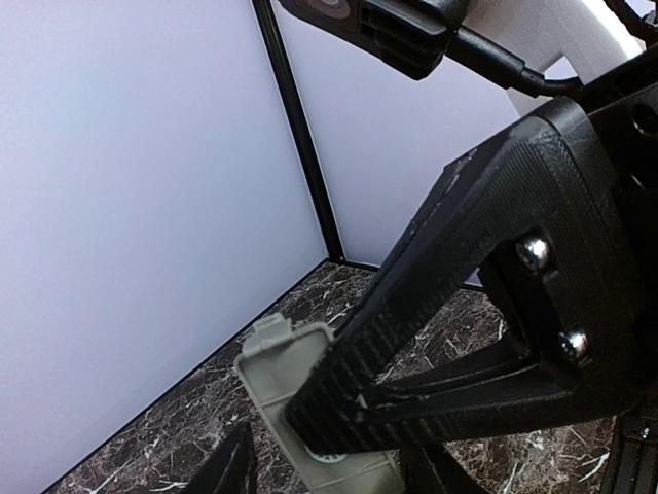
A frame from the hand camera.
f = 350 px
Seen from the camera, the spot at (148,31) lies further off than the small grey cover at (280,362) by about 44.8 centimeters.
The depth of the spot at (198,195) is 66.8 centimeters.
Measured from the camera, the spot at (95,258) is 52.9 centimeters away.
